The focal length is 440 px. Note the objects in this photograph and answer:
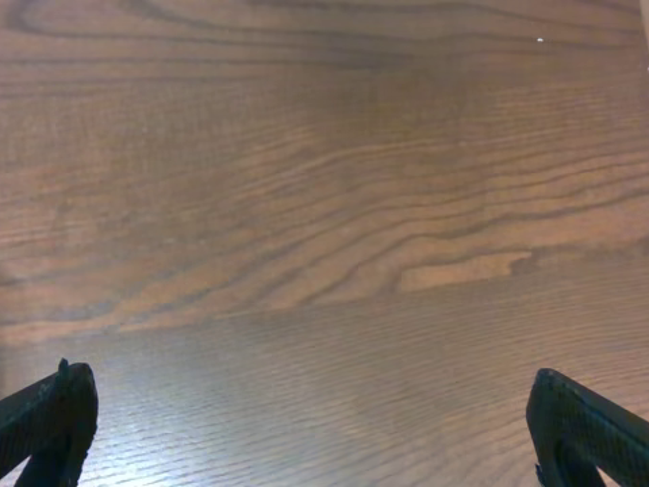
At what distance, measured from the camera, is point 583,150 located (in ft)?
1.282

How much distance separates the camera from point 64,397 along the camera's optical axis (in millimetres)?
82

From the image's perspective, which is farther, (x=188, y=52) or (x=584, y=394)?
(x=188, y=52)

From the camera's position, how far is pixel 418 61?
0.379m

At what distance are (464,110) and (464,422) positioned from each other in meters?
0.259

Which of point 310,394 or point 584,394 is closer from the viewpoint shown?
point 584,394

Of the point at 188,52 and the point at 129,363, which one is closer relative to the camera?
the point at 129,363

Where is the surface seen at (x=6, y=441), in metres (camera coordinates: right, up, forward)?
(-0.050, -0.031, 0.067)

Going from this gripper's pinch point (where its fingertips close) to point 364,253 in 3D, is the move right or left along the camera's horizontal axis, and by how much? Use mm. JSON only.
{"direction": "right", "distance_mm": 35}

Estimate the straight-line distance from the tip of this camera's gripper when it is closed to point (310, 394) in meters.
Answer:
0.258

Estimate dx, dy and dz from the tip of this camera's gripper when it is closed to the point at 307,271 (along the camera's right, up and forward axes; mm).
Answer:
(-10, 12, 254)

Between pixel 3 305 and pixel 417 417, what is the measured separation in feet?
1.075

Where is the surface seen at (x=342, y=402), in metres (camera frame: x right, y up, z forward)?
(0.014, -0.124, 0.342)

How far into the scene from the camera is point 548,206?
381mm

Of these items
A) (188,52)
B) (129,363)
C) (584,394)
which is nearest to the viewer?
(584,394)

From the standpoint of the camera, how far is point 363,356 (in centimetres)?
34.8

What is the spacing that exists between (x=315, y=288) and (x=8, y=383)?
23.8 centimetres

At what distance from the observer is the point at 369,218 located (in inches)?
14.16

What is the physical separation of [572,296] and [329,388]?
0.219 metres

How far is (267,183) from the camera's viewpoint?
1.156 ft

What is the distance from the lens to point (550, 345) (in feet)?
1.207

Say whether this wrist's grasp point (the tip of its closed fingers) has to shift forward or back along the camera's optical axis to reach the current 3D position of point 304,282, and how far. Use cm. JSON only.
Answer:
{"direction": "forward", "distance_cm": 25.3}

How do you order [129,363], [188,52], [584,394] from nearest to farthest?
[584,394] < [129,363] < [188,52]

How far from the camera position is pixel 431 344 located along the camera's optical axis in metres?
0.355

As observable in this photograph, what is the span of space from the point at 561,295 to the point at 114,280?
364 millimetres

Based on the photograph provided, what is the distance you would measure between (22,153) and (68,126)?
0.040m

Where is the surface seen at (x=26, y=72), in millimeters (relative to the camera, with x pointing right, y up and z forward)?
(-236, 135, 336)
